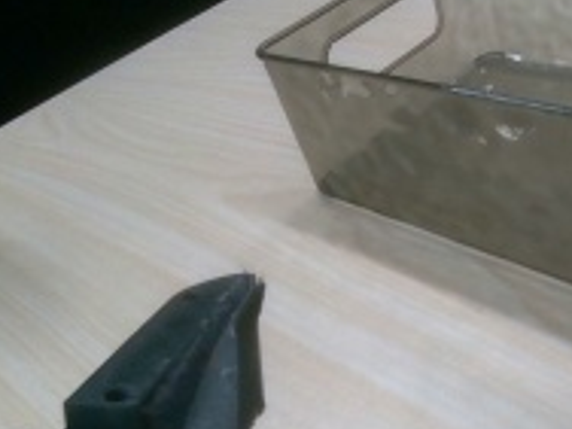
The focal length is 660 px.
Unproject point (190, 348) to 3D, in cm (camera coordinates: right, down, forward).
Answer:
(-1.1, 1.5, 7.9)

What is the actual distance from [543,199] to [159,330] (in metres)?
0.164

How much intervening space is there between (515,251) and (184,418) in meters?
0.192

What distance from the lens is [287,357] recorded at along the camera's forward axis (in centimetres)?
25.7

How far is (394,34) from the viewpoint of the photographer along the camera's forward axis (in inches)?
18.51

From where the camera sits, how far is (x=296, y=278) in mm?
293

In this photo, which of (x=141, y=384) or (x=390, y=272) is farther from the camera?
(x=390, y=272)

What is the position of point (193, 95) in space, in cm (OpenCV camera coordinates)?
(-6.2, -8.3, 50.0)

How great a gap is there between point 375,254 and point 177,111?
24.3 centimetres

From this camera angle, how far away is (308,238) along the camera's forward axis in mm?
313

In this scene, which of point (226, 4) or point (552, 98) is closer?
point (552, 98)

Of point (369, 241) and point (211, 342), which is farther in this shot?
point (369, 241)

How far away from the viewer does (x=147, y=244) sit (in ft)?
1.179

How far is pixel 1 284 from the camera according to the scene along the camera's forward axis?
38.0 cm

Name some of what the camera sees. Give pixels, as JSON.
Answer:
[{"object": "clear smoky plastic bin", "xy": [512, 190]}]

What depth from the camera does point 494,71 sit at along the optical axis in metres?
0.375

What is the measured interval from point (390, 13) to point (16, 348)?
0.340 meters

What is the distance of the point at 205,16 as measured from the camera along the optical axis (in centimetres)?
64.0
